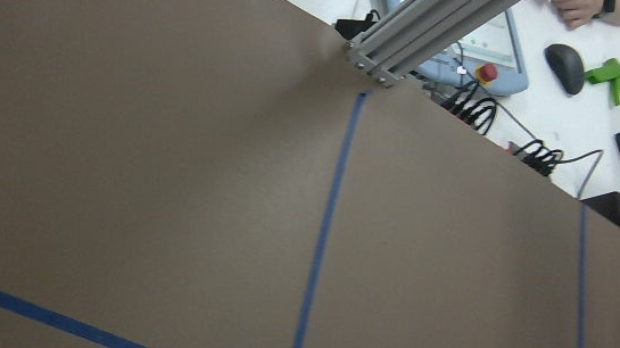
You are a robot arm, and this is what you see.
Operator: With the gripper camera view in mind, would the mouse be narrower than 2.6 centimetres?
Robot: No
Operator: In which horizontal direction must the mouse be translated to be centred in the frame?
Robot: left
